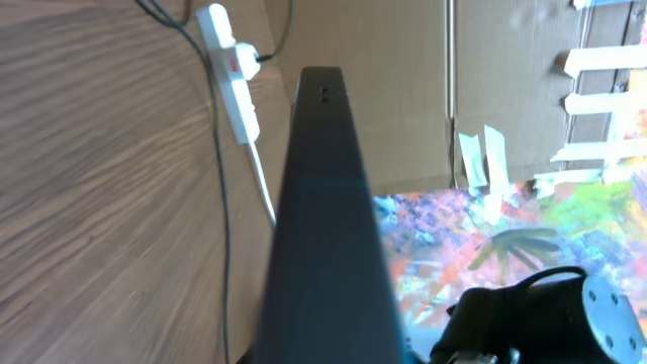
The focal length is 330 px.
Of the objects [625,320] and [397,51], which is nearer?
[625,320]

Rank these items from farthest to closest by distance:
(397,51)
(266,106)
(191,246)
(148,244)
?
(397,51)
(266,106)
(191,246)
(148,244)

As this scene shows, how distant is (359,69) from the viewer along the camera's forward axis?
861 mm

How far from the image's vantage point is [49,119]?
231 mm

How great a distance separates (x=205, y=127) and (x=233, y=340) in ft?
1.354

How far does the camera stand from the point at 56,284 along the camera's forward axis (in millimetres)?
223

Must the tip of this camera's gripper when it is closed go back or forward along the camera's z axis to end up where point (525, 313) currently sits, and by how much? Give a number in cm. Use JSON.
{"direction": "forward", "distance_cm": 14.5}

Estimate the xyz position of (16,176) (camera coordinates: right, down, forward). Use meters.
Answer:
(-0.196, -0.004, 0.207)

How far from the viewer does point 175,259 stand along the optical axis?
1.157 ft

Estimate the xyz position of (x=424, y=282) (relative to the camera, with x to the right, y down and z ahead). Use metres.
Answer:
(0.365, 0.363, 1.197)

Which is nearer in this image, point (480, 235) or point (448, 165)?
point (448, 165)

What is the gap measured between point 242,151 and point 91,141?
0.305 m

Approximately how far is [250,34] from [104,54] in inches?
16.87

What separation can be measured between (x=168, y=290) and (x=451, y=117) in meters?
0.808

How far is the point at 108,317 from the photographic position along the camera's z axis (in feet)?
0.857

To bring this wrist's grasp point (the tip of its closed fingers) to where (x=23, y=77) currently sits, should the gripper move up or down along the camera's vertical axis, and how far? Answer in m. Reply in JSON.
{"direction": "up", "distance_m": 0.105}

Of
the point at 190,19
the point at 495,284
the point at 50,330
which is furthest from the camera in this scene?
the point at 495,284

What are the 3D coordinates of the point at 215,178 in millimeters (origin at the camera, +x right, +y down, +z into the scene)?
(-152, -6, 461)

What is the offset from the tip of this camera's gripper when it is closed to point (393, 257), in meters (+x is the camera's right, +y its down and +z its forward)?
(0.245, 0.227, 1.058)

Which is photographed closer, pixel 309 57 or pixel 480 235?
pixel 309 57

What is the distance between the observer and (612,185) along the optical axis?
3.107ft

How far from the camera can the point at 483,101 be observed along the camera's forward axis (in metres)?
0.867

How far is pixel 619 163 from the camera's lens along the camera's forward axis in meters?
0.910

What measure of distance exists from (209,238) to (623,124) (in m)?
1.059

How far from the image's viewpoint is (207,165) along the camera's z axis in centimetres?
44.4

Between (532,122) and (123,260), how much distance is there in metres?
0.975

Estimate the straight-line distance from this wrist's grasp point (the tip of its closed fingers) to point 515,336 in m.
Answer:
0.224
